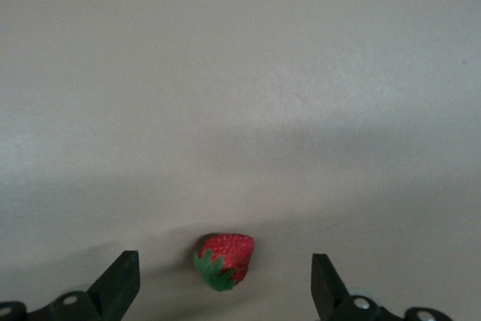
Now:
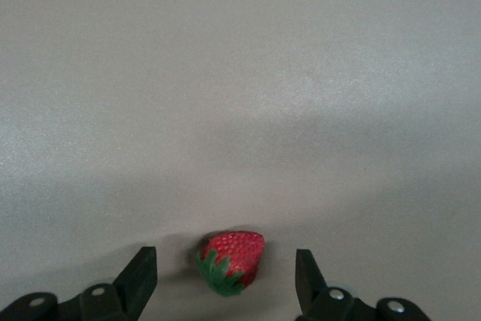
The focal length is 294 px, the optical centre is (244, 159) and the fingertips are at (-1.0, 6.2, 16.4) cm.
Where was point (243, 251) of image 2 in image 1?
[236, 252]
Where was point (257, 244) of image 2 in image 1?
[248, 245]
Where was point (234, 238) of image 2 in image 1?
[227, 240]
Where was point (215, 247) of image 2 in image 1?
[211, 248]
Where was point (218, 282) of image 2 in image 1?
[214, 278]
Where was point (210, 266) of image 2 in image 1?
[206, 263]
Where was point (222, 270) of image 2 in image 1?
[217, 267]
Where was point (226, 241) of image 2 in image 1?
[221, 243]
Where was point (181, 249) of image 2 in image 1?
[176, 245]
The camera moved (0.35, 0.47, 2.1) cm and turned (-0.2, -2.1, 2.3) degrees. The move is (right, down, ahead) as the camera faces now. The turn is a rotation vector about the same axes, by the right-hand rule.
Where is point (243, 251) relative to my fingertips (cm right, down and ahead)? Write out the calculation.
Match in image 1: (236, 252)
Lens distortion: small
Without the rotation = (236, 252) rotated by (0.2, 2.1, -2.3) degrees = (250, 251)
Shift in x = 250 - 243 = 7 px, too small to triangulate
Depth by eye ~ 15.3 cm
Right of the camera = (x - centre x) * depth / focal length = (243 - 244) * 15.3 / 294 = -0.1 cm
Down from the camera = (y - centre y) * depth / focal length = (251 - 159) * 15.3 / 294 = 4.8 cm
From the fingertips = (right, down, depth) - fingertips = (-0.1, 4.8, 15.3) - (-1.0, 6.2, 16.4) = (0.9, -1.4, -1.1) cm
Would closing now pinch that exact spot? maybe
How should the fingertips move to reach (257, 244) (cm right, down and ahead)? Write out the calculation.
Match in image 1: (248, 245)
Lens distortion: small
Without the rotation = (248, 245) rotated by (0.2, 2.1, -2.3) degrees = (262, 244)
Shift in x = 262 - 257 = 5 px, too small to triangulate
Depth by eye ~ 16.0 cm
Right of the camera = (x - centre x) * depth / focal length = (257 - 244) * 16.0 / 294 = 0.7 cm
Down from the camera = (y - centre y) * depth / focal length = (244 - 159) * 16.0 / 294 = 4.6 cm
From the fingertips = (right, down, depth) - fingertips = (0.7, 4.6, 16.0) - (-1.0, 6.2, 16.4) = (1.7, -1.6, -0.4) cm
Would closing now pinch that exact spot? maybe
